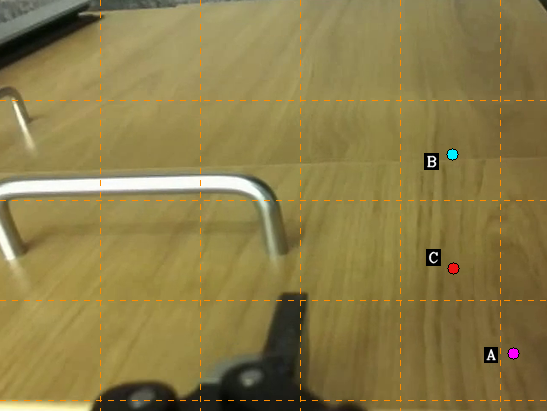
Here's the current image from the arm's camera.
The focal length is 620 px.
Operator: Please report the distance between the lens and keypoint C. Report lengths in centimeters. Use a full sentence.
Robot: In camera coordinates, keypoint C has a depth of 21 cm.
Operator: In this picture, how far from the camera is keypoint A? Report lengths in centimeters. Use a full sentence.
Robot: Seen from the camera, keypoint A lies at a depth of 17 cm.
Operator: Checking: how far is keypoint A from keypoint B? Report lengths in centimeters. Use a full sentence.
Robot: Taking depth into account, keypoint A and keypoint B are 20 cm apart.
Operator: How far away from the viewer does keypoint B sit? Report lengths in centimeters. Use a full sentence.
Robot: The depth of keypoint B is 35 cm.
